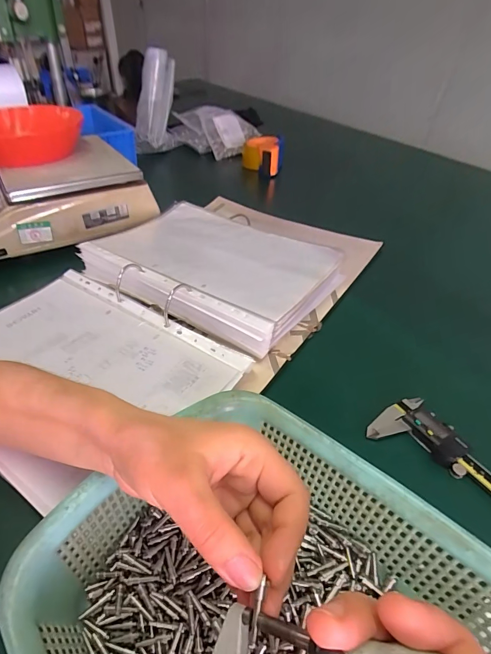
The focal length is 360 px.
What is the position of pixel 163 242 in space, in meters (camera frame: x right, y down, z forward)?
(-0.127, -0.123, 0.546)

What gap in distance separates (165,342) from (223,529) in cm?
28.5

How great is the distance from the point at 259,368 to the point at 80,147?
527mm

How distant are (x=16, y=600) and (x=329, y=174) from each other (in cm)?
129.7

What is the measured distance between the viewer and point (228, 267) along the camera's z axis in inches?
19.85

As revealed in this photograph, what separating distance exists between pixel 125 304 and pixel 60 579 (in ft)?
1.028

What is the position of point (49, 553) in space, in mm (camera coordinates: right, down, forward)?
(-118, 136, 187)

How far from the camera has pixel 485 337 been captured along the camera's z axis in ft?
2.878

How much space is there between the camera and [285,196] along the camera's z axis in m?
1.291

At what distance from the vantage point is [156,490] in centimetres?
15.0

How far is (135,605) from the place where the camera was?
0.686 feet

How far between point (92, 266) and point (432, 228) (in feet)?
3.176

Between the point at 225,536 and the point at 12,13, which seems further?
the point at 12,13

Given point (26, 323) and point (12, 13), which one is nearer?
point (26, 323)

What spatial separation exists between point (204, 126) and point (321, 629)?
1.065 meters

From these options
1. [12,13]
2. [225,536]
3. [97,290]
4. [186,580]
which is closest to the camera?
[225,536]

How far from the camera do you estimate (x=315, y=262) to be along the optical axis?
1.742ft

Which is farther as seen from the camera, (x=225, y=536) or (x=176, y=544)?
(x=176, y=544)

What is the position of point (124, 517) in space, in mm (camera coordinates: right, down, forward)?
(-91, 143, 243)

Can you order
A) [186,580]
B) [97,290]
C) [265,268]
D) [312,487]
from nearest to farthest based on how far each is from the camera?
[186,580]
[312,487]
[97,290]
[265,268]

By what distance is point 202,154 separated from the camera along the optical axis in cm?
100.2

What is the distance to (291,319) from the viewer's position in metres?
0.450

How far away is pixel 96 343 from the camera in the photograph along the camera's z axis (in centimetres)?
40.0
